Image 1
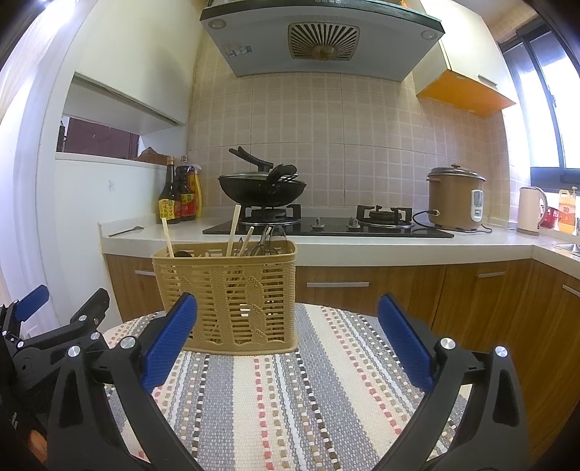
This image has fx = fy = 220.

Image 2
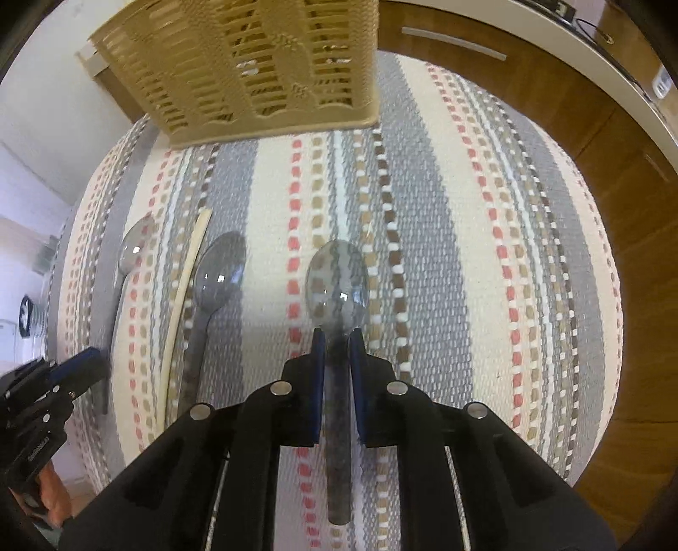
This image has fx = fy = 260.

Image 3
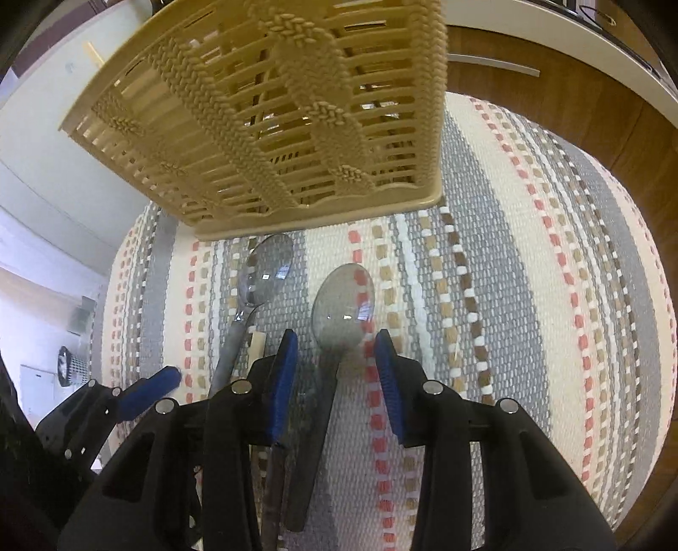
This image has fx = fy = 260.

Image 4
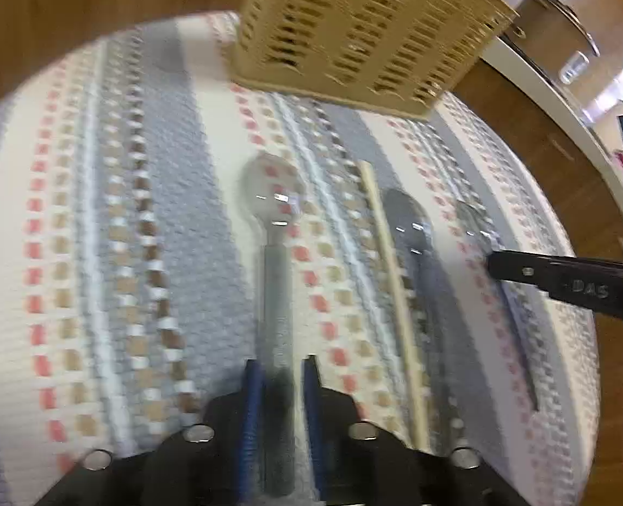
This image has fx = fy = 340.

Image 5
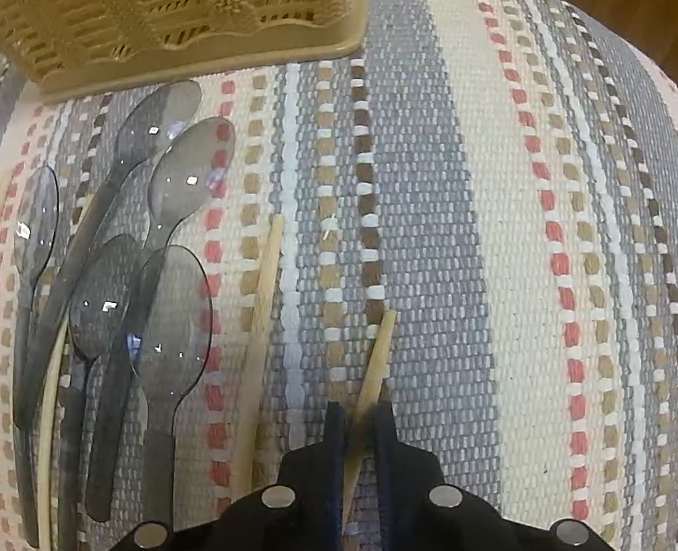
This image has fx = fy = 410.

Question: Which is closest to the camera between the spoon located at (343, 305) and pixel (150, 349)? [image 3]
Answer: the spoon located at (343, 305)

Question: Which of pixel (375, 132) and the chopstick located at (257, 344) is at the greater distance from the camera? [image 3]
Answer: the chopstick located at (257, 344)

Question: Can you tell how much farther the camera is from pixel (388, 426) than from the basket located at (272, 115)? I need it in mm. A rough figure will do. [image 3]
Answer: roughly 27 millimeters

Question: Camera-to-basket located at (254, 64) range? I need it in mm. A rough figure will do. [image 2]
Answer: roughly 111 millimeters

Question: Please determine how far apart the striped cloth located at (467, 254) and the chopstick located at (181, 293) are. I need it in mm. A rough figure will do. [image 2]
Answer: roughly 176 millimeters

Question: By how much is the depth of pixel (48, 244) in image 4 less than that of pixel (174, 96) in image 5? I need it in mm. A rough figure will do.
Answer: 55 millimeters

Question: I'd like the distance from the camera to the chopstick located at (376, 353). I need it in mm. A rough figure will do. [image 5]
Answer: roughly 131 millimeters

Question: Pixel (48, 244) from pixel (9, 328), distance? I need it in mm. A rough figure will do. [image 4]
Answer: roughly 41 millimeters

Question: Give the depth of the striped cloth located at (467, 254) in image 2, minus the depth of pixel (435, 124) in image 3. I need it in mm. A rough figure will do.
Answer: 46 millimeters

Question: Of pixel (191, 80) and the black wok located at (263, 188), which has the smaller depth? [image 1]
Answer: the black wok located at (263, 188)

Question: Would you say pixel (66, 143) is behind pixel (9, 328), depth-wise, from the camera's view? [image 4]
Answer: yes

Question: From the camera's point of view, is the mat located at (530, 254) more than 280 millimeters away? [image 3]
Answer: no

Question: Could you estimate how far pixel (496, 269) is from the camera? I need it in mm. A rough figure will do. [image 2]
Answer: roughly 135 millimeters

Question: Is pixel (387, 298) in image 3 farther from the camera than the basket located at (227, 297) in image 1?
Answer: no

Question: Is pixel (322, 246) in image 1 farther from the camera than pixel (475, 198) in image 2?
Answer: yes

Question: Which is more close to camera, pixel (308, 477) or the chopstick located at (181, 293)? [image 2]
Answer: pixel (308, 477)

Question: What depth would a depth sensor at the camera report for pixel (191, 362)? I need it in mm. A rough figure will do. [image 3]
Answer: roughly 154 millimeters

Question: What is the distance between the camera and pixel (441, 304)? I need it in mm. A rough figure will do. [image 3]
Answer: roughly 128 millimeters

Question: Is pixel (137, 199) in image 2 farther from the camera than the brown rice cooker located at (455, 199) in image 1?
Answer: no

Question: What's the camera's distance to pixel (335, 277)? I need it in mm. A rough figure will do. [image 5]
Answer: roughly 138 millimeters

